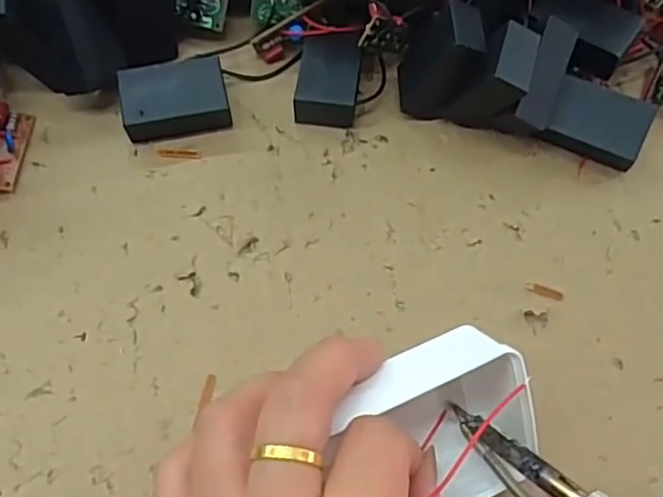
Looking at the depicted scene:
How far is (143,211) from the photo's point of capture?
282 millimetres

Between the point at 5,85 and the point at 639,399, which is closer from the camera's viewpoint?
the point at 639,399

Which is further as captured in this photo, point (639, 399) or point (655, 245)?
point (655, 245)

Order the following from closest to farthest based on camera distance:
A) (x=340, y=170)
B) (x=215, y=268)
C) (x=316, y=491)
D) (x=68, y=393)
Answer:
(x=316, y=491) → (x=68, y=393) → (x=215, y=268) → (x=340, y=170)

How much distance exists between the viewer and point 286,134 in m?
0.306

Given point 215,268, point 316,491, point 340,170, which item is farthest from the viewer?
point 340,170

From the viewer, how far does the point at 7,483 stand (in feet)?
0.740

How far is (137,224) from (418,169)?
0.130 metres

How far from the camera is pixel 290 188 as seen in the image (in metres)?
0.291

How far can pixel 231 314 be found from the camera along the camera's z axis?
10.22 inches

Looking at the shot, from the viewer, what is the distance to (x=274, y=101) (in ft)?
1.037

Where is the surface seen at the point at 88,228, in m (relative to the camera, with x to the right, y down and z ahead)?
(-0.105, -0.009, 0.277)

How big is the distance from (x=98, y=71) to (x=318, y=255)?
5.24 inches

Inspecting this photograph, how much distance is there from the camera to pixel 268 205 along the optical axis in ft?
0.939

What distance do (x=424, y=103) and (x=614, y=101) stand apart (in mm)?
86

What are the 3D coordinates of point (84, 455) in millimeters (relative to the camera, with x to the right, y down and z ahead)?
(-89, 75, 232)

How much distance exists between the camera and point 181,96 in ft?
0.957

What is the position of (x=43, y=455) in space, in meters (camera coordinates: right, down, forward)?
(-0.104, 0.075, 0.231)

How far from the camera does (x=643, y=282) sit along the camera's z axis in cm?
27.1

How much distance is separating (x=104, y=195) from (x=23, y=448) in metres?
0.111

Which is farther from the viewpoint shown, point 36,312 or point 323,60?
point 323,60

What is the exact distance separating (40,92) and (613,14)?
27.9 centimetres

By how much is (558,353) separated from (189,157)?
18.4 cm
